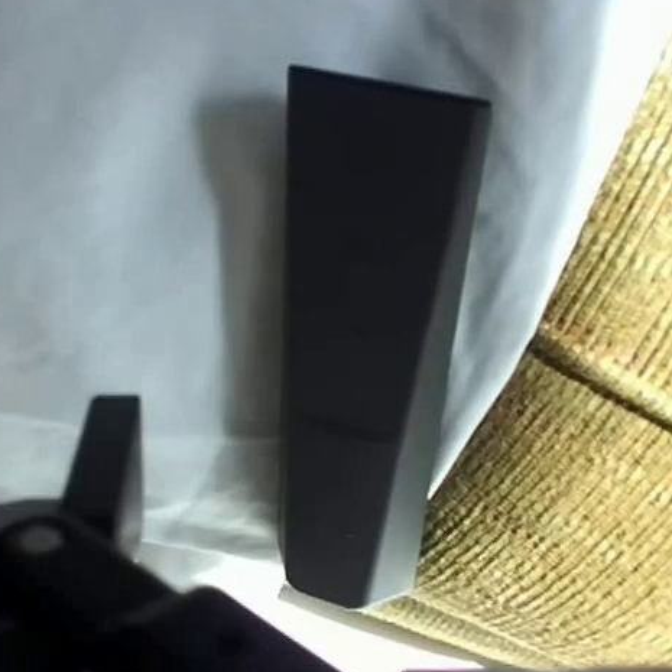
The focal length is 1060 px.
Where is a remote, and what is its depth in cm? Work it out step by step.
Pixel: (379, 275)
Opposite edges: (282, 331), (450, 355)
Span in the image = √((450 − 282)² + (355 − 331)²) = 170 px
Real span ≈ 4.3 cm
Distance from the camera = focal length × real span ÷ span in the image = 1060 × 4.3 ÷ 170 = 26.8 cm
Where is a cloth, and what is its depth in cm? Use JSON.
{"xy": [39, 162], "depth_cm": 26.3}
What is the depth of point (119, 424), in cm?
14.5
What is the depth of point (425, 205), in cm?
24.4
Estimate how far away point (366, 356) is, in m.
0.264
